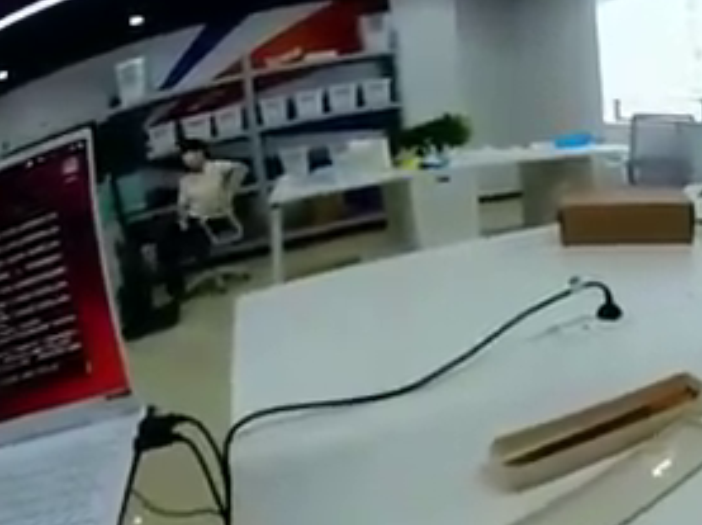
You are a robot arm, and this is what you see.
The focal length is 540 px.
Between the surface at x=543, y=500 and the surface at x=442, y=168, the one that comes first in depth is the surface at x=543, y=500.
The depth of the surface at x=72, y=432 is 0.43 metres.
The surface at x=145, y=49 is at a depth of 5.41 metres.
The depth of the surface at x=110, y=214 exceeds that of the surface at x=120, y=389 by 3.42 metres.
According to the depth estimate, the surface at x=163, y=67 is 5.46 metres from the camera.
